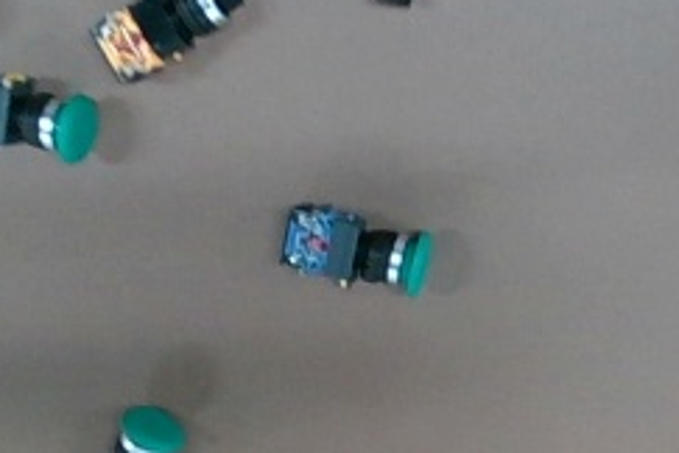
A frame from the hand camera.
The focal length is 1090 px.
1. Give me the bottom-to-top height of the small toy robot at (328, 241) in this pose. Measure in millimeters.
27
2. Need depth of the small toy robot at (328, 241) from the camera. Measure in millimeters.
591
